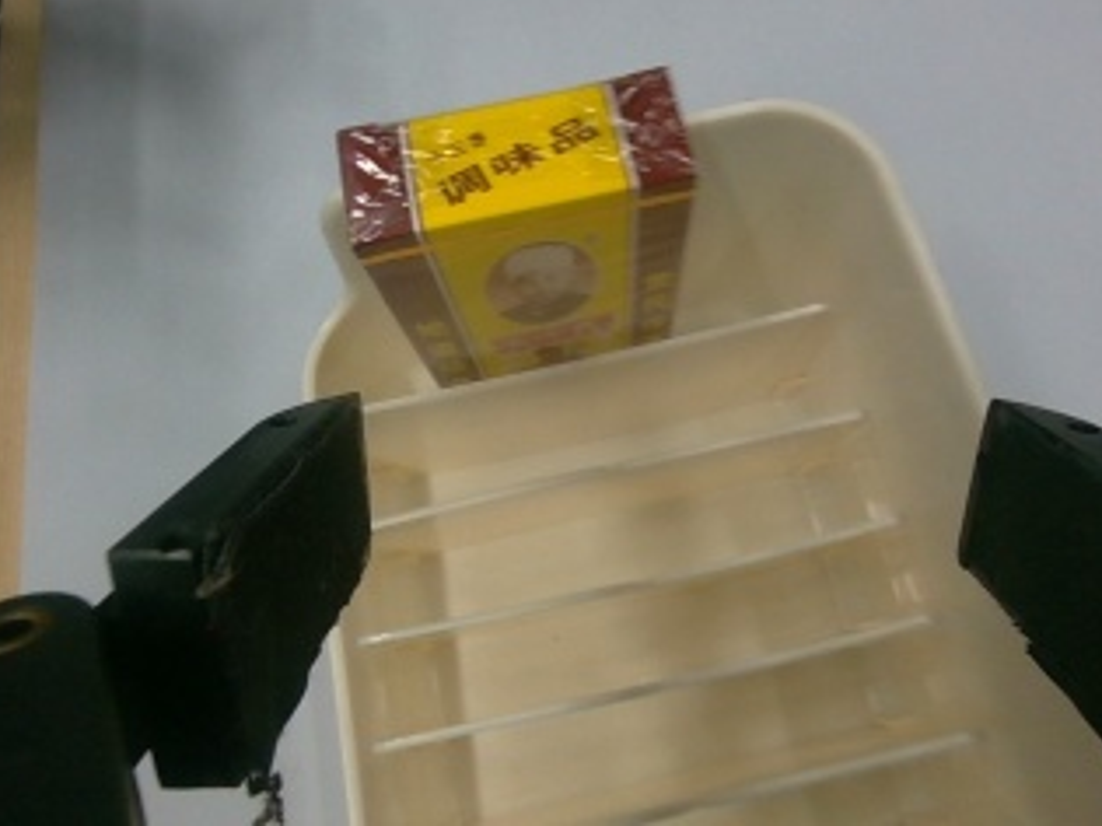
Do you think the seasoning box at pixel (516, 201) is narrow enough for the gripper fingers if they open to 3.9 centimetres?
=> no
Look at the tray at pixel (669, 631). Is the seasoning box at pixel (516, 201) closer to the camera than that, or farther?
=> closer
Is the tray at pixel (669, 631) down or up from the seasoning box at pixel (516, 201), going by the image?
=> down
